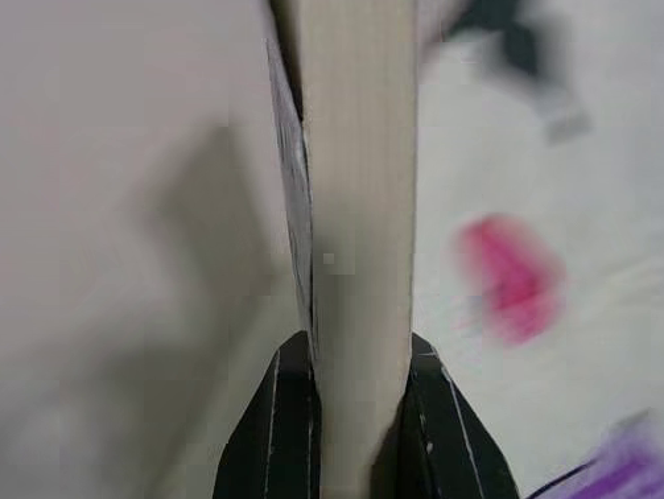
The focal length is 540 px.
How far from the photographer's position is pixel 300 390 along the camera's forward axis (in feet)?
0.248

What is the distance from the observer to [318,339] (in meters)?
0.072

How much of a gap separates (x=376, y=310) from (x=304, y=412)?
1.7cm

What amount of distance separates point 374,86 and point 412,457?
0.049 m

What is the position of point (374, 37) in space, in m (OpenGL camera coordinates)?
(0.005, 0.026, -0.067)

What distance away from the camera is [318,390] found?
0.075 meters

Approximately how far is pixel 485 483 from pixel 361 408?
0.019m

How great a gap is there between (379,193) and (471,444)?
0.035 m

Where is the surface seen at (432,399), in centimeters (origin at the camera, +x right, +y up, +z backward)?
(1.4, -2.1, -7.5)

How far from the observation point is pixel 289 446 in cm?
6.7

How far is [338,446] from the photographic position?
0.076 metres

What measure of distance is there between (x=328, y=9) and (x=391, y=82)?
0.46 inches

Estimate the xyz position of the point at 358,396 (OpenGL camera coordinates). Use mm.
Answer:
(4, -21, -74)

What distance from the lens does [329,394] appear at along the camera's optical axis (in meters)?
0.074

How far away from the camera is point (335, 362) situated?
2.86 inches

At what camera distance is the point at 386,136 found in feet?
0.226

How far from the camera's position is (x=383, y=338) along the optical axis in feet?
0.238
